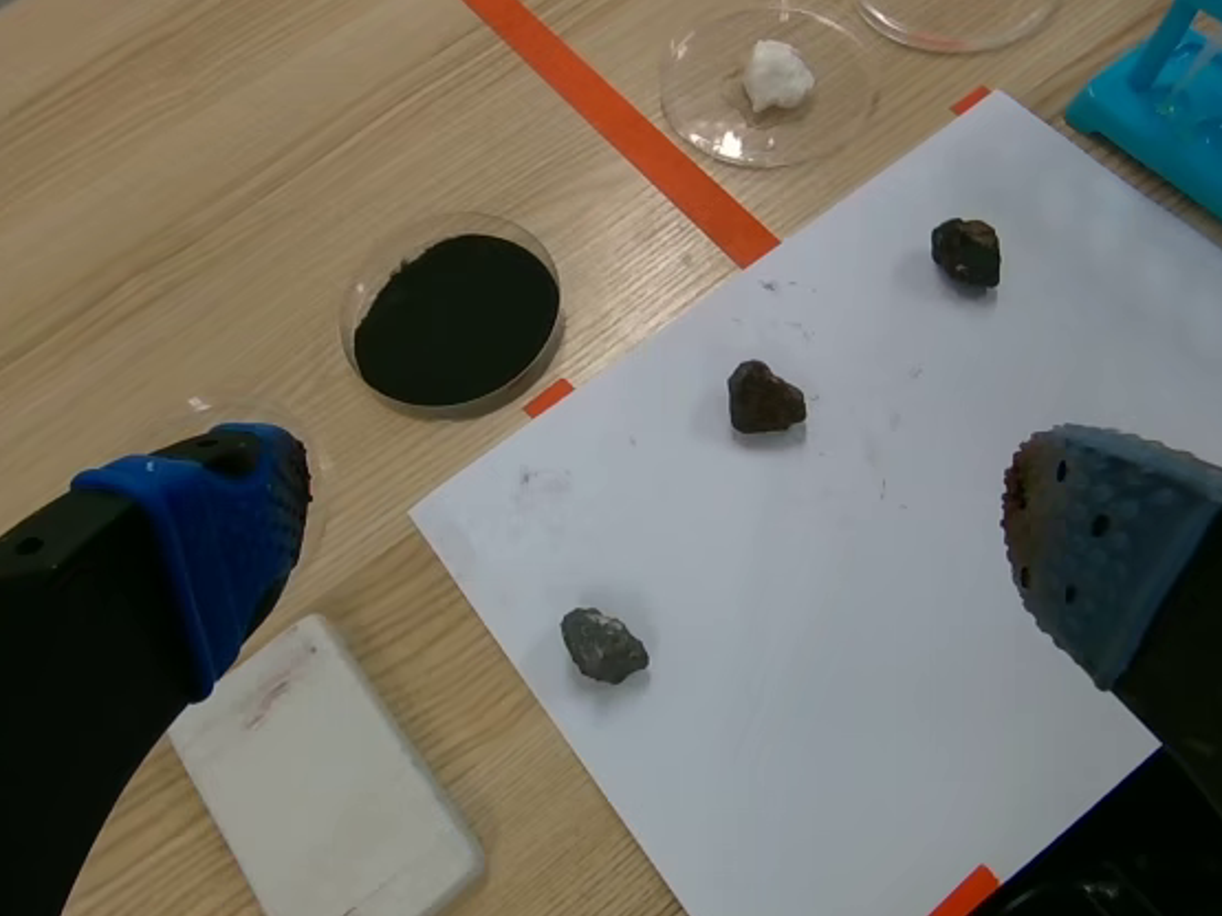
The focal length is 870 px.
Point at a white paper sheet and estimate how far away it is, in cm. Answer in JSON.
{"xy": [853, 725], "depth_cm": 27.2}
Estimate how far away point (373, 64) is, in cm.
41.3
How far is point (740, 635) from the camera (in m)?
0.29
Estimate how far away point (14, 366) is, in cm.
36.9
